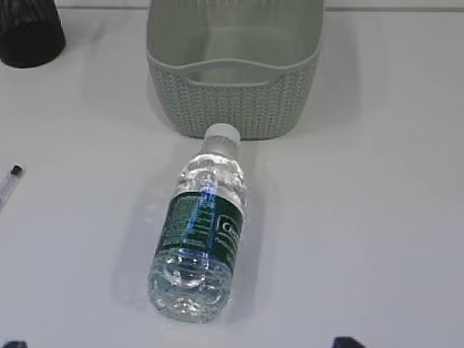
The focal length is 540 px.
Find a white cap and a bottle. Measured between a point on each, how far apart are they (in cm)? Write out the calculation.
White cap: at (218, 130), depth ≈ 46.9 cm
Bottle: at (196, 252), depth ≈ 38.1 cm
Difference in the image plane ≈ 10.6 cm
Depth difference = 46.9 − 38.1 = 8.8 cm
Total distance = √(difference in the image plane² + depth difference²) = √(10.6² + 8.8²) = 13.8 cm
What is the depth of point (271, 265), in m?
0.436
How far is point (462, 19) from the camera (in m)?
0.595
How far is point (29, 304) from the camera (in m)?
0.434
